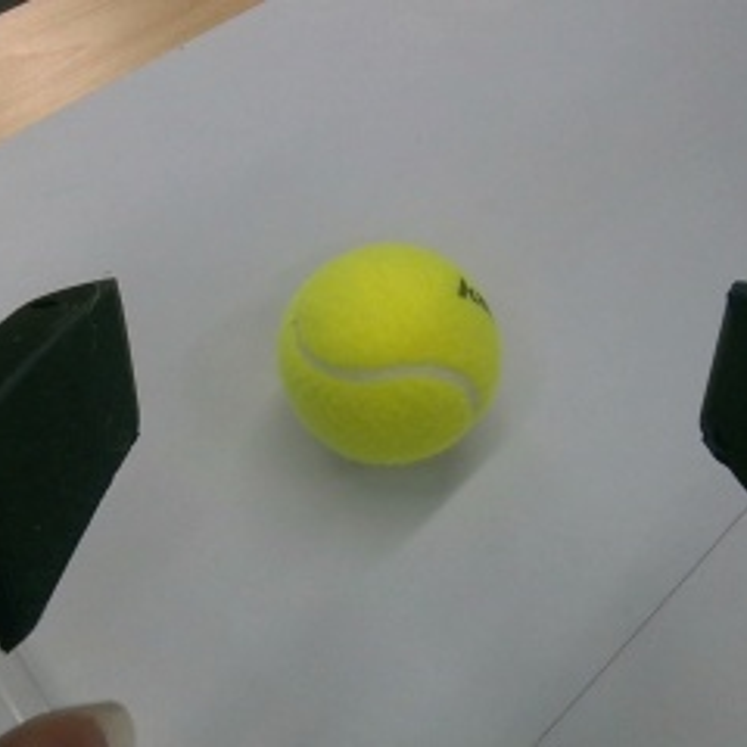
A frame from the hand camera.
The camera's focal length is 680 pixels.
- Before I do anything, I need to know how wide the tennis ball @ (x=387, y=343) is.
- 61 millimetres.
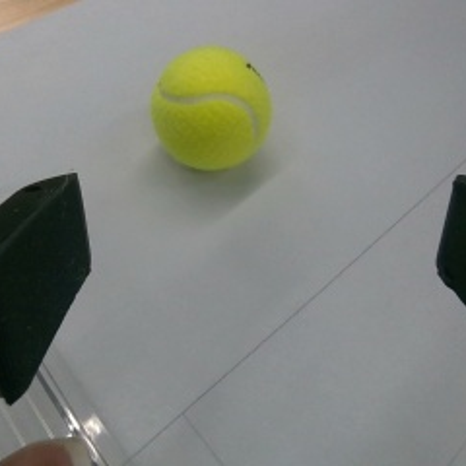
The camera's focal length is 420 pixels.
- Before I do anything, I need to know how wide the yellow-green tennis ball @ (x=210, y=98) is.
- 63 millimetres.
